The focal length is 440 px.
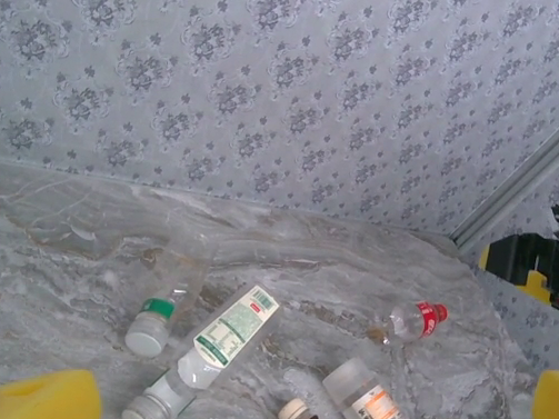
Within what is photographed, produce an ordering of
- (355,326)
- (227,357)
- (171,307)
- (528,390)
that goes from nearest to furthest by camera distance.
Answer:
(227,357) < (171,307) < (355,326) < (528,390)

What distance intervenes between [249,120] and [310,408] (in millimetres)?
398

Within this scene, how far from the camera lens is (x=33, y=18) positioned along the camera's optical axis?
482 millimetres

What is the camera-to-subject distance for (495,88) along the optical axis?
28.20 inches

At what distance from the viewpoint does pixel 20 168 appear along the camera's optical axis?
575 mm

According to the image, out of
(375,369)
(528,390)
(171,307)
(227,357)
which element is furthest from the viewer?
(528,390)

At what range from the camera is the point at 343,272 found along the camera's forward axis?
719mm

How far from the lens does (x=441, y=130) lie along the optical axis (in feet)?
2.488

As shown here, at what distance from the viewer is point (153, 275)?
54.8 centimetres

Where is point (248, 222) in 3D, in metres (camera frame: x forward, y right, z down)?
(0.699, -0.049, 0.022)

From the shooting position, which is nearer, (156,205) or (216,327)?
(216,327)

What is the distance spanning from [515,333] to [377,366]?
0.456 m

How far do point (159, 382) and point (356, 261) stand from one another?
42.6cm

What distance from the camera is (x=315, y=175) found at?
757 mm

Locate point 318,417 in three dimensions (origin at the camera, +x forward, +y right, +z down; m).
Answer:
(0.507, 0.046, 0.249)

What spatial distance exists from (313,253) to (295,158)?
160 mm

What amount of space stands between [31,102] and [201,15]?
23.0 centimetres

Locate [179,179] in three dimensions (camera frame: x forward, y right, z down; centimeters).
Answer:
(68.8, -15.3, -4.6)

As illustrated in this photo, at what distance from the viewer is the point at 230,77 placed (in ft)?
1.923

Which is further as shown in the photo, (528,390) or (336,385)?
(528,390)

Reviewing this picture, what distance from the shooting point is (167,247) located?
1.939 feet

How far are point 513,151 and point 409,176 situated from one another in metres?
0.232

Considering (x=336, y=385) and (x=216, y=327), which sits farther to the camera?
(x=336, y=385)
